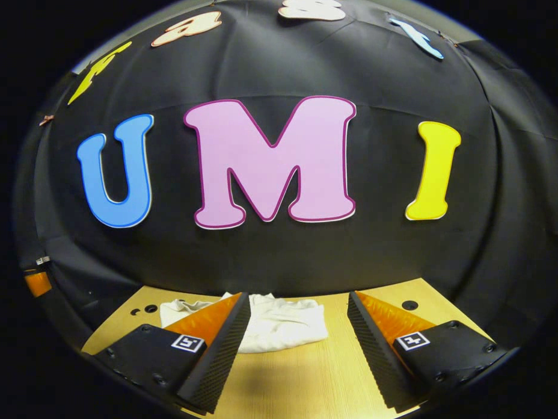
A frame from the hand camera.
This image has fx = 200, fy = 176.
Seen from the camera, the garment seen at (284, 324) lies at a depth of 0.419 meters.
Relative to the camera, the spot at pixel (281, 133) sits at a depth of 0.346 meters.
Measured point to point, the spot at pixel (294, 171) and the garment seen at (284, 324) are 0.428 meters apart.
